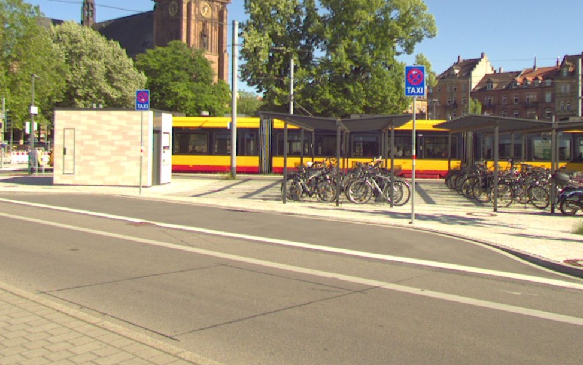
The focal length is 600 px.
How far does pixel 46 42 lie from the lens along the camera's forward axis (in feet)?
234

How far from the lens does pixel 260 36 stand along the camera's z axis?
61303 mm

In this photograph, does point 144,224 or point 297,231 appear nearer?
point 297,231

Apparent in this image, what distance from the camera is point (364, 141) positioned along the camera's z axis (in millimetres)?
34987

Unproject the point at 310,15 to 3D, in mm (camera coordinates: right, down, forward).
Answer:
(2281, -18817, 67860)

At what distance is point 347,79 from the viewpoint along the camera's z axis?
61.1m

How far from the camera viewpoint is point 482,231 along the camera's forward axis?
11.8 m

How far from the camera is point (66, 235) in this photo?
10.5 meters

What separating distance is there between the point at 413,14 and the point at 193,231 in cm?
5197

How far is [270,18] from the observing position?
6792 centimetres

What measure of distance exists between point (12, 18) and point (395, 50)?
132ft

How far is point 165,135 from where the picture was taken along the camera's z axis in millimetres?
24290

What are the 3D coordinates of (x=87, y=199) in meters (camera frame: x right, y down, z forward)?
(-6.10, 0.47, 18.00)

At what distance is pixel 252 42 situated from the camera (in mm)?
60635

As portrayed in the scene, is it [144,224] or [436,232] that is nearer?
[436,232]

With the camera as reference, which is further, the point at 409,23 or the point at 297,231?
the point at 409,23

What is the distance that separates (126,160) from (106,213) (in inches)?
309

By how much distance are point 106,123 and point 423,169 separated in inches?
680

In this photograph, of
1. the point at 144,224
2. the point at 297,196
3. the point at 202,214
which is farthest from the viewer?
the point at 297,196

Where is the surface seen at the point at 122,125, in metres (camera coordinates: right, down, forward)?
(-6.29, -2.05, 22.16)

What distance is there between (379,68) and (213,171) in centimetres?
3165

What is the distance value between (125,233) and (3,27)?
2479 inches

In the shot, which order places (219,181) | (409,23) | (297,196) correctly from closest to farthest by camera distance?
(297,196) → (219,181) → (409,23)
